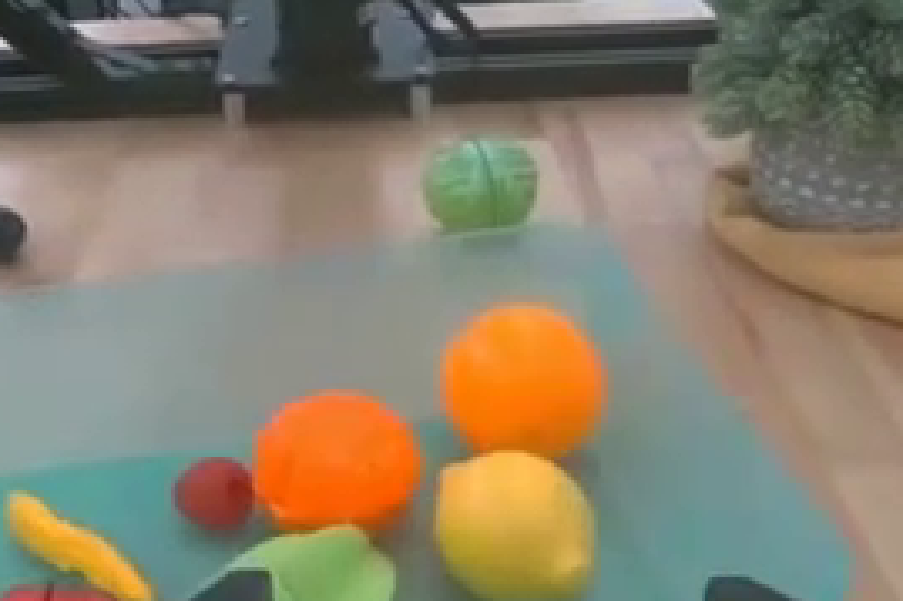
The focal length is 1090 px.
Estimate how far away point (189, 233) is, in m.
0.523
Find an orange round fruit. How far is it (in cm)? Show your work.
Position in the image: (525, 387)
Edges: (441, 372), (604, 386)
Size in the image = √((604 - 441)² + (386 - 372)²) = 164 px
Actual size ≈ 5.3 cm
Distance from the camera = focal length · actual size / size in the image = 1090 · 5.3 / 164 = 35.2 cm
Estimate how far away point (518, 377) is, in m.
0.343
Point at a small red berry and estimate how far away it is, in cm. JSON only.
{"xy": [209, 491], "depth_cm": 34.5}
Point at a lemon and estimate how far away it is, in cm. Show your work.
Position in the image: (515, 518)
Edges: (434, 528), (592, 528)
Size in the image = 592 - 434 = 158 px
Actual size ≈ 4.4 cm
Distance from the camera = focal length · actual size / size in the image = 1090 · 4.4 / 158 = 30.4 cm
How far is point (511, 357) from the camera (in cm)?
34.4
